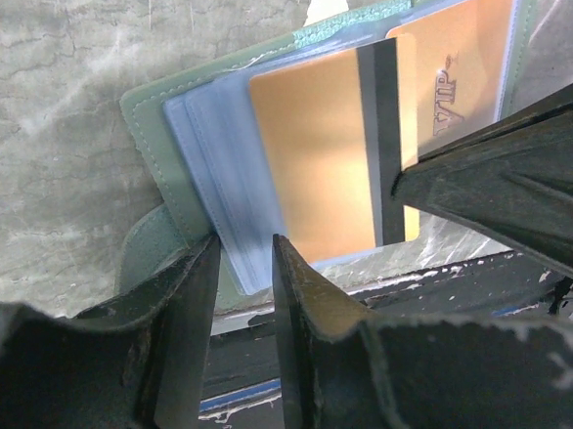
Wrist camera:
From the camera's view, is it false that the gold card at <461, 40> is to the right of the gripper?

no

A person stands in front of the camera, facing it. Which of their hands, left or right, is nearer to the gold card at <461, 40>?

left

